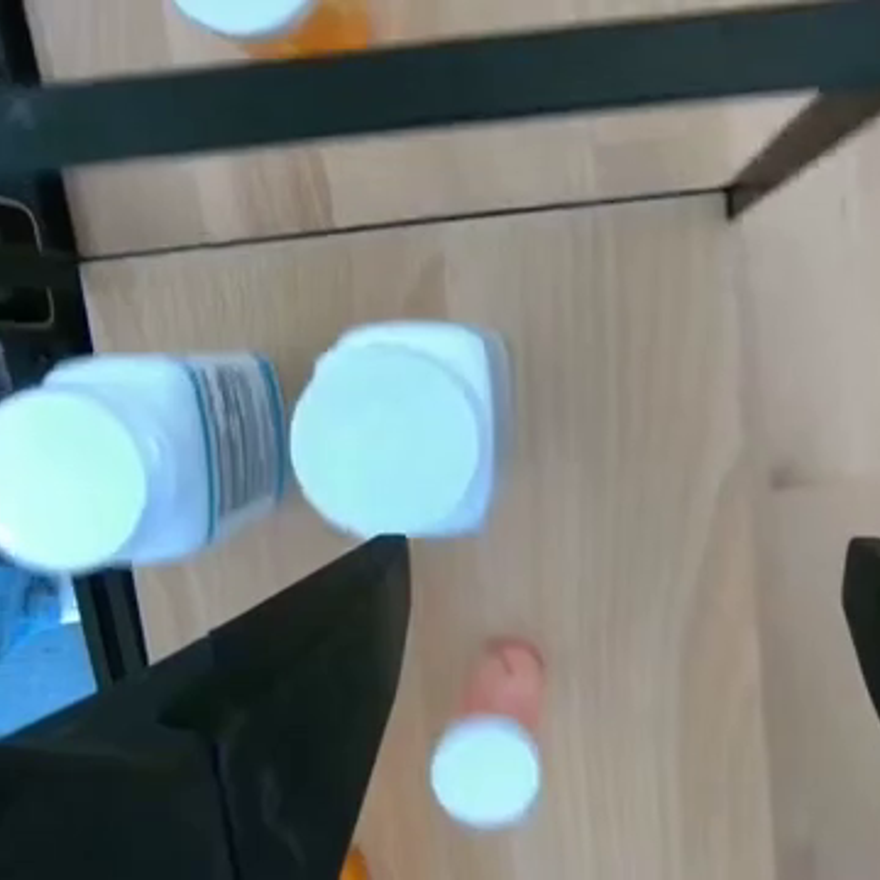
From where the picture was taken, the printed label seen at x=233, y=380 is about 21.1 cm away.
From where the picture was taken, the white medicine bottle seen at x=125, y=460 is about 16.3 cm away.
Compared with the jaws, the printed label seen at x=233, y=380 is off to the left.
